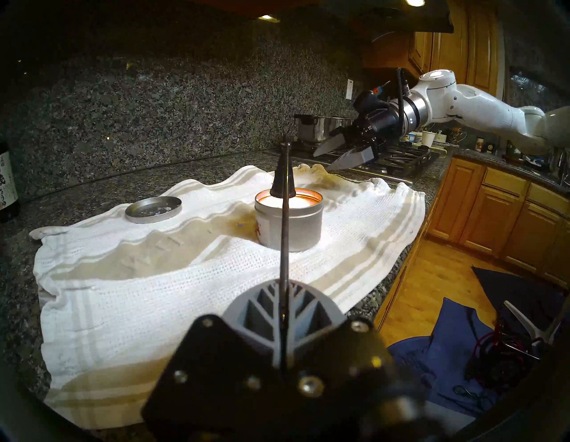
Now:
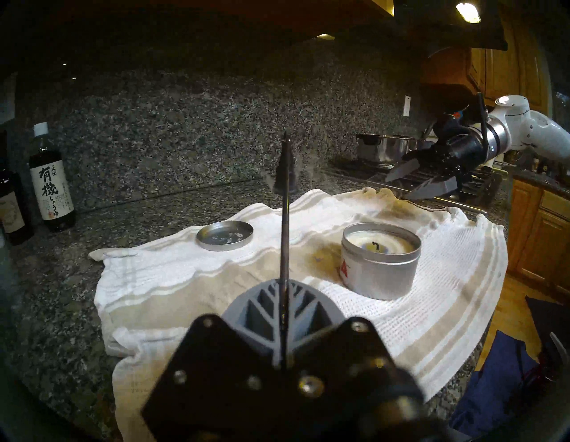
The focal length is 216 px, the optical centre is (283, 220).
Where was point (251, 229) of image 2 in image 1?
[180, 202]
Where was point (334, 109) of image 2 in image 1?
[275, 90]
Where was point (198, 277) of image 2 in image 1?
[122, 245]
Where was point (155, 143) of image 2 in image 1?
[90, 126]
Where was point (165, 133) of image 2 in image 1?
[100, 116]
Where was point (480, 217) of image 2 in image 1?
[401, 185]
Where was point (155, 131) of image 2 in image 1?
[90, 115]
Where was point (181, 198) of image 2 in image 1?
[116, 181]
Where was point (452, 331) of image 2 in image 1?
[349, 274]
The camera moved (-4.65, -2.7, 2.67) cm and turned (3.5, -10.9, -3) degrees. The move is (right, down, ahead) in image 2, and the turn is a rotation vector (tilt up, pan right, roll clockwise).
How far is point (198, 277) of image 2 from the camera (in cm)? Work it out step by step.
In image 1: (122, 245)
Lens distortion: too large to triangulate
Estimated depth: about 23.6 cm
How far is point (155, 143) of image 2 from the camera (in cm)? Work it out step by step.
In image 1: (90, 126)
Lens distortion: too large to triangulate
Estimated depth: about 47.3 cm
